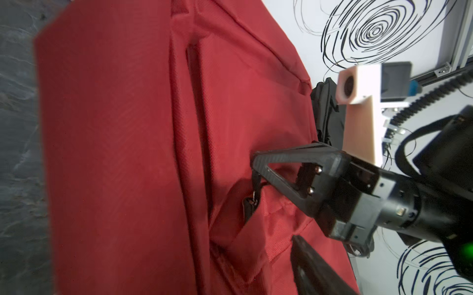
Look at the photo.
The side-to-side move that centers the gripper on the red fabric located at (175, 85) is 0.04 m to the left.
In the gripper's forward direction, the gap from the tips to the red fabric located at (175, 85) measures 0.05 m.
Seen from the wrist camera, the red fabric located at (175, 85) sits off the gripper axis vertically, at 0.07 m up.
